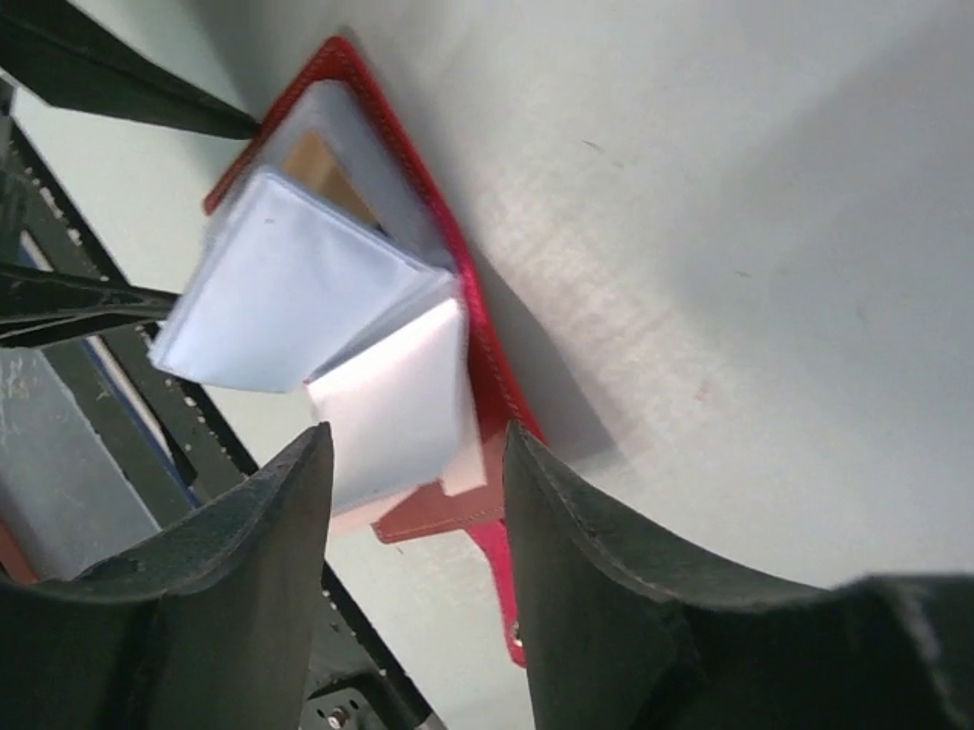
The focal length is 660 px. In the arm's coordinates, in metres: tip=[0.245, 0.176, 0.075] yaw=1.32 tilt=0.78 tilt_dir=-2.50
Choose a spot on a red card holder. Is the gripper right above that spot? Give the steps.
Red card holder: at (432, 513)
Spot straight below the gripper: (549, 347)
Error right in the image ≈ -0.034 m
Error up in the image ≈ -0.072 m
Image right, in the arm's axes = (cos(yaw), sin(yaw)) = (cos(1.32), sin(1.32)) = (0.248, 0.969)
Image up, in the arm's axes = (-sin(yaw), cos(yaw)) = (-0.969, 0.248)
Move = error right × image right + error up × image up = -0.034 × (0.248, 0.969) + (-0.072) × (-0.969, 0.248) = (0.061, -0.051) m
Target = tip + move = (0.245, 0.176) + (0.061, -0.051) = (0.306, 0.125) m
Length of the move = √(0.061² + (-0.051)²) = 0.080 m
Lined up (within 0.02 m)? 0.080 ≥ 0.02, so no
